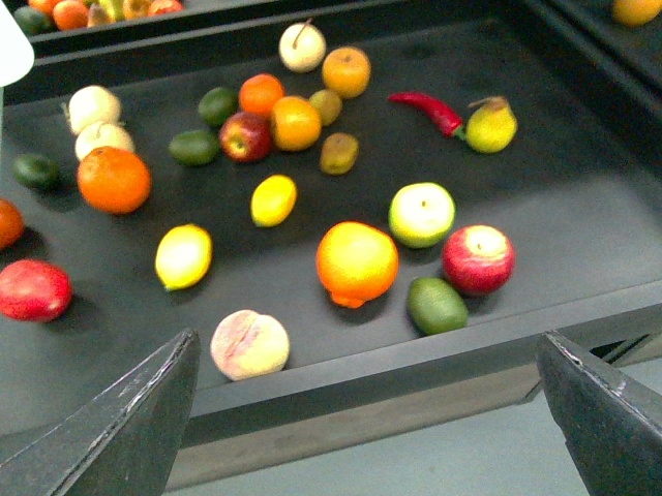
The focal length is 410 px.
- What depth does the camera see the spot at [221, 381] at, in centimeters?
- Around 47.0cm
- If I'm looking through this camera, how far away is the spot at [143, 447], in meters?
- Around 0.075m
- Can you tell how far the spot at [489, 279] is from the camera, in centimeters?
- Around 46.3cm
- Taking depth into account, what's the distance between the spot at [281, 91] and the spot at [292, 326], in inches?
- Around 16.9in
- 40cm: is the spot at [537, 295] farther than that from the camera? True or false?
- True
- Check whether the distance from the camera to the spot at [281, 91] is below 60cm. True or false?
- False
